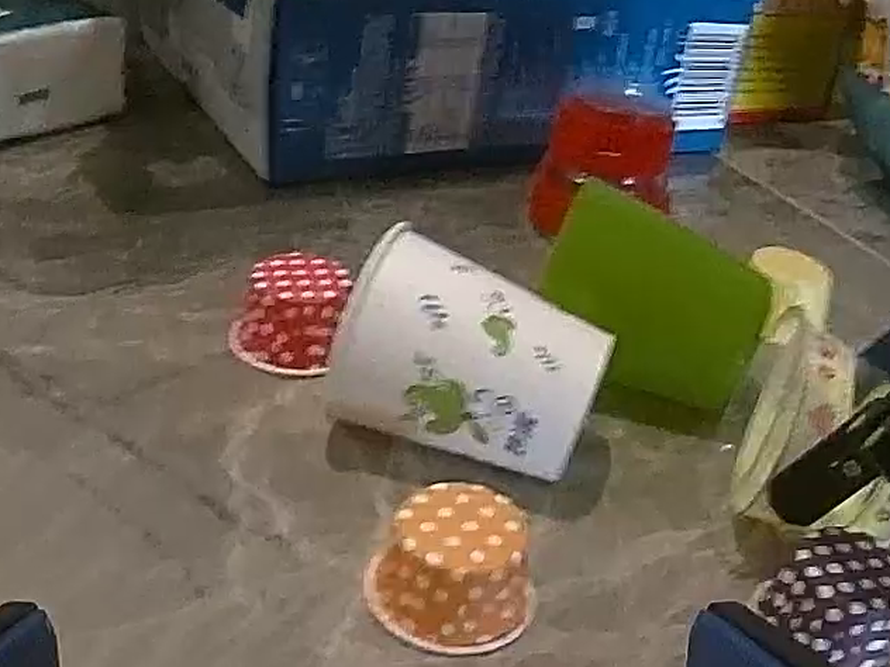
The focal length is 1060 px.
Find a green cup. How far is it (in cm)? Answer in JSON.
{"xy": [679, 307], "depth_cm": 36.8}
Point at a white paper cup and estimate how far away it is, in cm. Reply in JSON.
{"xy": [452, 358], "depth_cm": 32.5}
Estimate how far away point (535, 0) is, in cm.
52.1
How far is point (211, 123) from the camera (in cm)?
57.6
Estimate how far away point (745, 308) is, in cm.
36.8
